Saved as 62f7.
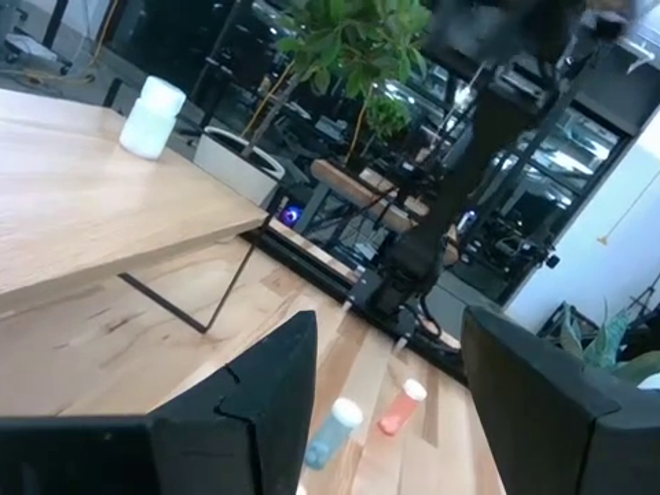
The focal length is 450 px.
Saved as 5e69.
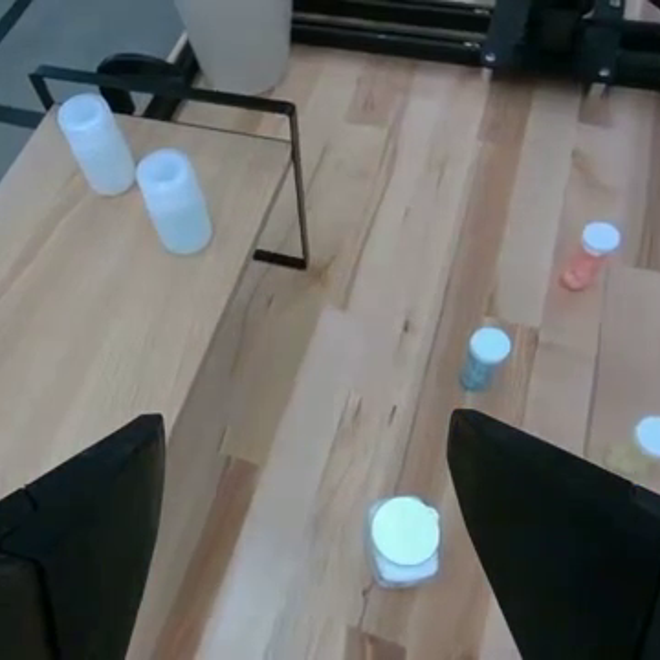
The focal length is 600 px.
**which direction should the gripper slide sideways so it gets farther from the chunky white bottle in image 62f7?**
right

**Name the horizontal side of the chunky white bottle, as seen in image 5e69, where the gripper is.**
right

